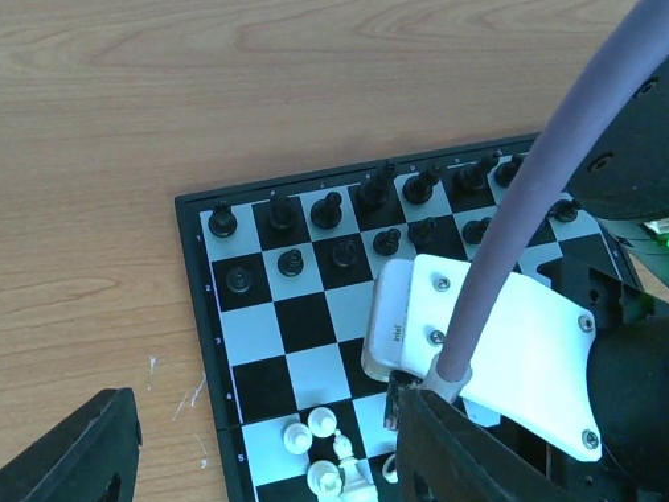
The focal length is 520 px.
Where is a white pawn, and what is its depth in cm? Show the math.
Pixel: (298, 437)
Endpoints: (286, 428), (309, 450)
Size in pixels = √((309 − 286)² + (450 − 428)²) = 32 px
Actual size ≈ 1.7 cm
Distance from the camera = focal length × actual size / size in pixels = 520 × 1.7 / 32 = 27.6 cm
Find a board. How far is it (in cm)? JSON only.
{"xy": [279, 344], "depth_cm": 30.1}
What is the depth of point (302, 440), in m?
0.279
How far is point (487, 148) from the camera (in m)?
0.353
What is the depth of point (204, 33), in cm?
38.4
